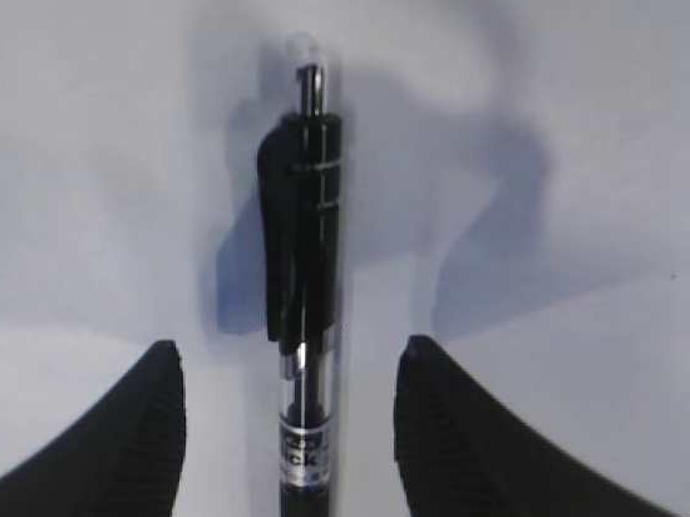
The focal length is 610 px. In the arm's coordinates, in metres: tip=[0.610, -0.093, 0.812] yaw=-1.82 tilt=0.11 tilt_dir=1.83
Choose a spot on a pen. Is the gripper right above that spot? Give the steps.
Pen: at (305, 326)
Going straight down, the gripper lands at: (285, 343)
Gap right in the image ≈ 0.004 m
Gap up in the image ≈ 0.004 m
Image right, in the arm's axes = (cos(yaw), sin(yaw)) = (cos(-1.82), sin(-1.82)) = (-0.247, -0.969)
Image up, in the arm's axes = (-sin(yaw), cos(yaw)) = (0.969, -0.247)
Move = gap right · image right + gap up · image up = 0.004 · (-0.247, -0.969) + 0.004 · (0.969, -0.247) = (0.003, -0.005) m
Goal = tip + move = (0.610, -0.093) + (0.003, -0.005) = (0.613, -0.098) m
Length of the move = √(0.003² + (-0.005)²) = 0.006 m
Lined up (within 0.02 m)? 0.006 < 0.02, so yes
